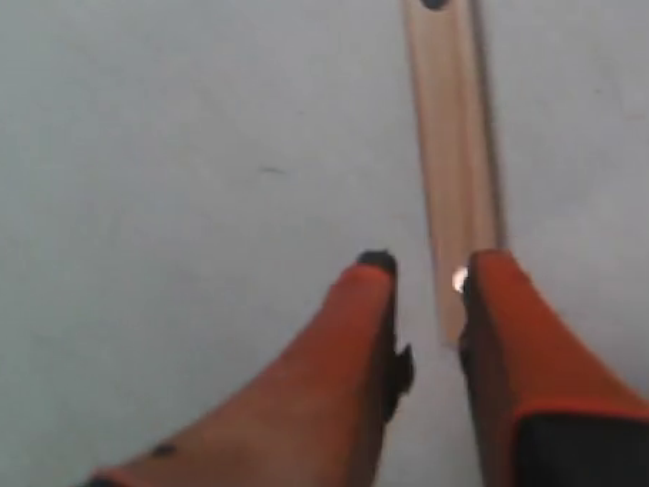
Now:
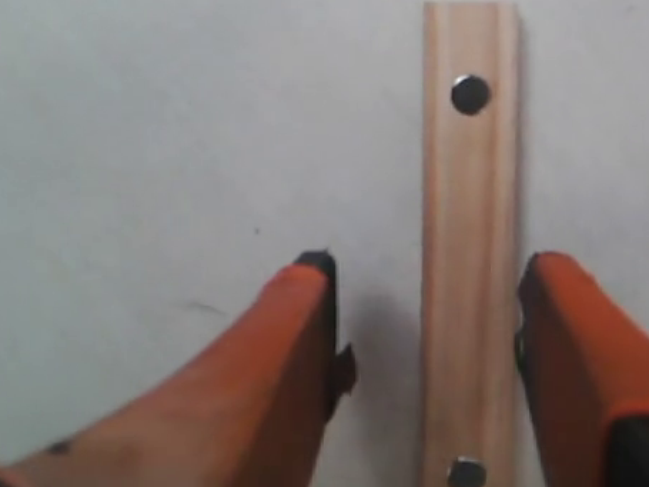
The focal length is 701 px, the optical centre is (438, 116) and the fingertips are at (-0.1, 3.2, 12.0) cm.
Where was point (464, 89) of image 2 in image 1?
out of view
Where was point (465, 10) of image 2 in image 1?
out of view
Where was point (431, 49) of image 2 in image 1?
out of view
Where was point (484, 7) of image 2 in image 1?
out of view
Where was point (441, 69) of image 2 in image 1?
out of view
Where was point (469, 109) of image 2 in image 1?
[436, 6]
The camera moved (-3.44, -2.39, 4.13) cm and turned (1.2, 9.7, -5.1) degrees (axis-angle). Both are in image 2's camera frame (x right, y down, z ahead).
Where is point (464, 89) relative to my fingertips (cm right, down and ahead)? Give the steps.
Match in image 1: out of view, so can't triangulate
Estimated depth ≈ 12.2 cm
Right of the camera = (x - centre x) · depth / focal length = (464 - 438) · 12.2 / 701 = 0.5 cm
Down from the camera = (y - centre y) · depth / focal length = (89 - 116) · 12.2 / 701 = -0.5 cm
Offset = (right, down, depth) - fingertips = (0.5, -0.5, 12.2) - (-0.1, 3.2, 12.0) = (0.6, -3.7, 0.2) cm
If I closed now, would that point be between the fingertips? no
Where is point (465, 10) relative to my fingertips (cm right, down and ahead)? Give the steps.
Match in image 1: out of view, so can't triangulate
Estimated depth ≈ 12.3 cm
Right of the camera = (x - centre x) · depth / focal length = (465 - 438) · 12.3 / 701 = 0.5 cm
Down from the camera = (y - centre y) · depth / focal length = (10 - 116) · 12.3 / 701 = -1.9 cm
Offset = (right, down, depth) - fingertips = (0.5, -1.9, 12.3) - (-0.1, 3.2, 12.0) = (0.6, -5.1, 0.3) cm
If I closed now, would that point be between the fingertips? no
